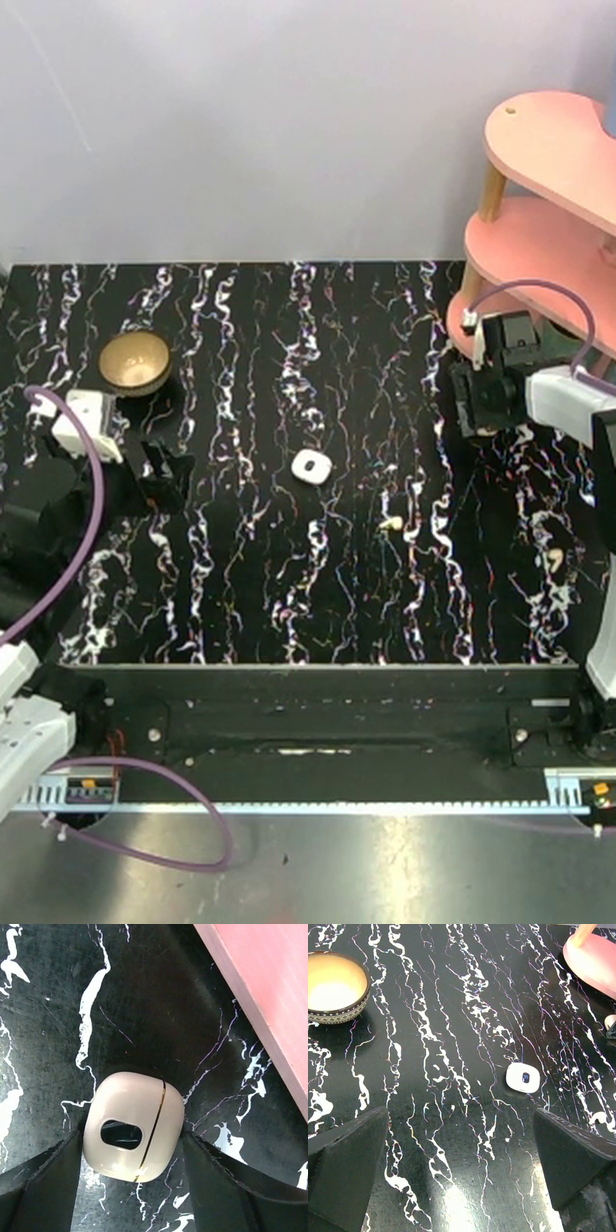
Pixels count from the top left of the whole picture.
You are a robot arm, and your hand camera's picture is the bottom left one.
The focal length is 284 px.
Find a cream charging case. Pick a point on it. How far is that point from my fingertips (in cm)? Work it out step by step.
Where the fingertips would meet: pixel (130, 1135), depth ≈ 14.9 cm
Cream charging case: pixel (133, 1127), depth ≈ 13.0 cm
Forward = object depth - fingertip depth = 13.0 - 14.9 = -1.9 cm
Right of the fingertips ≈ 0.2 cm
Down from the fingertips ≈ -0.6 cm
Straight-line distance = √(forward² + right² + down²) = √((-1.9)² + 0.2² + (-0.6)²) = 2.0 cm
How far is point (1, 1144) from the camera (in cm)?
15.1
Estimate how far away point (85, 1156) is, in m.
0.14
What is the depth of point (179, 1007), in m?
0.14
